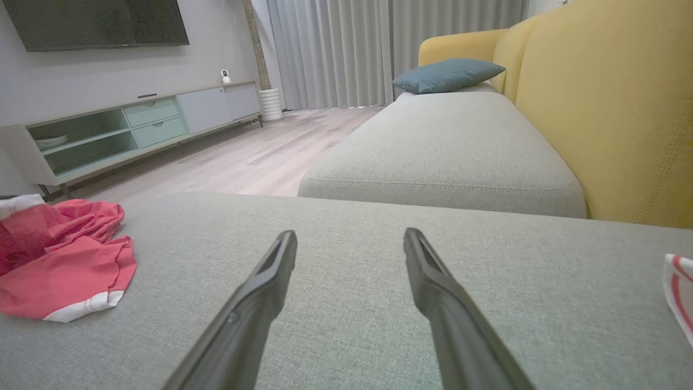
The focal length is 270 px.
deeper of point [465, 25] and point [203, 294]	Point [465, 25]
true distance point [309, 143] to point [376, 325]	2.127 m
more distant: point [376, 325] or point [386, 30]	Point [386, 30]
